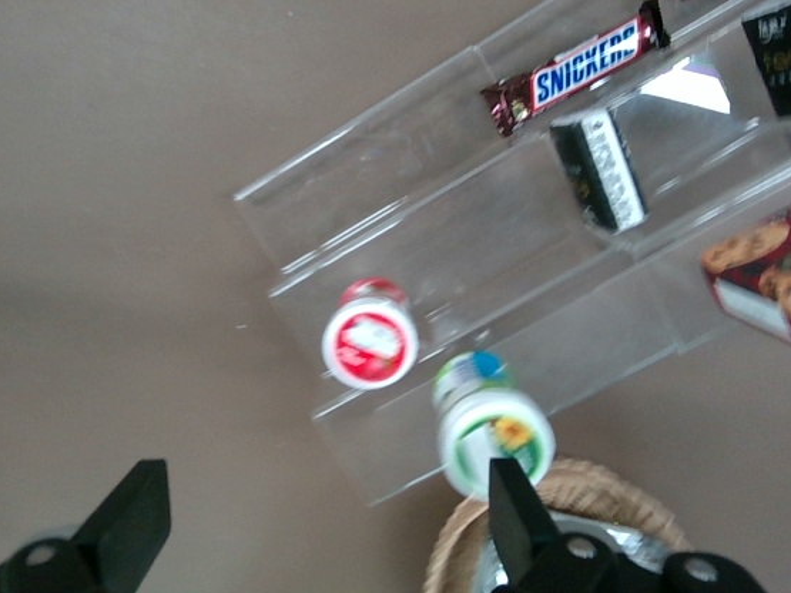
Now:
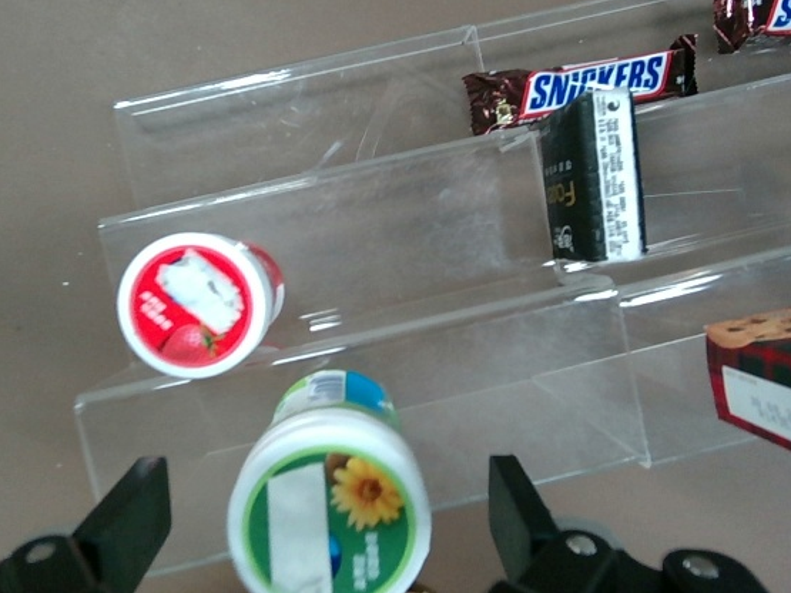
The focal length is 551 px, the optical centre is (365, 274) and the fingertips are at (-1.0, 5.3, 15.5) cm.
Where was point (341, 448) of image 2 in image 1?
[490, 415]
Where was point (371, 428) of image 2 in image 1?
[503, 399]
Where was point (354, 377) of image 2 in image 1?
[477, 356]
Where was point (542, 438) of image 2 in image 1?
[606, 355]
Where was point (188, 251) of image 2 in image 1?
[359, 317]
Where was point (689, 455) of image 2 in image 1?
[707, 338]
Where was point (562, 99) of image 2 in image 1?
[561, 86]
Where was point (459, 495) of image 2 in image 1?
[562, 403]
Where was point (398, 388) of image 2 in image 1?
[505, 351]
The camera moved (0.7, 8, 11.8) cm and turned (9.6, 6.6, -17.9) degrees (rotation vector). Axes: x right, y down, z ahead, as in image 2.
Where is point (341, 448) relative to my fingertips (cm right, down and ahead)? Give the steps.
In image 1: (490, 415)
Lens distortion: small
Without the rotation = (490, 415) rotated by (-9.6, -6.6, 17.9) degrees = (365, 538)
Disparity in y = 538 - 448 = 90 px
Pixels from centre = 538 - 274 = 264 px
Depth = (focal length * move down - pixels from centre * move ahead) / disparity = (551 * 8 - 264 * 11.8) / 90 = (4408 - 3115.2) / 90 = 1292.8 / 90 = 14.4 cm
Right of the camera = (x - centre x) * depth / focal length = (341 - 365) * 14.4 / 551 = -0.6 cm
Down from the camera = (y - centre y) * depth / focal length = (448 - 274) * 14.4 / 551 = 4.5 cm
From the fingertips = (right, down, depth) - fingertips = (-0.6, 4.5, 14.4) - (-1.0, 5.3, 15.5) = (0.4, -0.8, -1.1) cm
Would the fingertips close on that exact spot? yes
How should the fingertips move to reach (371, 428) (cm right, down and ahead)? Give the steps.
In image 1: (503, 399)
Lens distortion: small
Without the rotation = (503, 399) rotated by (-9.6, -6.6, 17.9) degrees = (383, 525)
Disparity in y = 525 - 428 = 97 px
Pixels from centre = 525 - 274 = 251 px
Depth = (focal length * move down - pixels from centre * move ahead) / disparity = (551 * 8 - 251 * 11.8) / 97 = (4408 - 2961.8) / 97 = 1446.2 / 97 = 14.9 cm
Right of the camera = (x - centre x) * depth / focal length = (371 - 365) * 14.9 / 551 = 0.2 cm
Down from the camera = (y - centre y) * depth / focal length = (428 - 274) * 14.9 / 551 = 4.2 cm
From the fingertips = (right, down, depth) - fingertips = (0.2, 4.2, 14.9) - (-1.0, 5.3, 15.5) = (1.2, -1.1, -0.6) cm
Would the fingertips close on that exact spot? maybe
